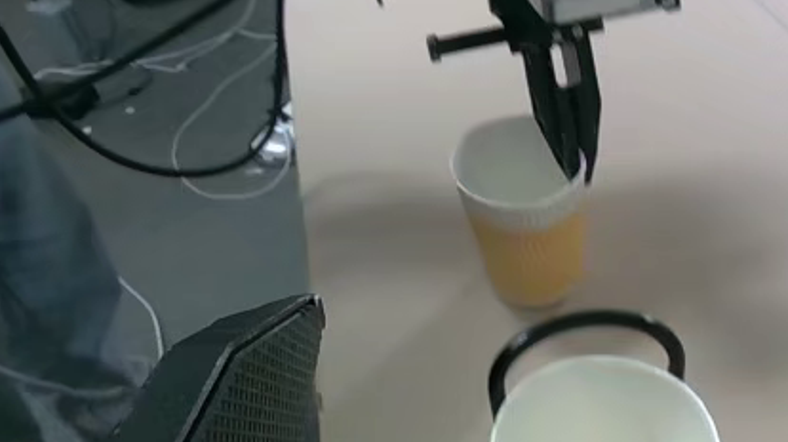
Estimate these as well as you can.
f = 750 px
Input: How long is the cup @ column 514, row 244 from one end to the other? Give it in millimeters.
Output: 104 millimeters
